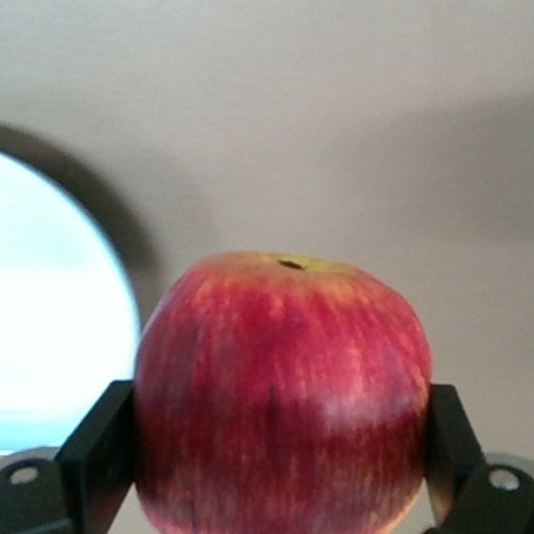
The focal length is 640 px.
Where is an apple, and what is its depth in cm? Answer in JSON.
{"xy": [281, 370], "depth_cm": 13.2}
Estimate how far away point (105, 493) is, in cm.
13.1
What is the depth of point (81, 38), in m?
0.302
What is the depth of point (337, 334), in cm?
13.9
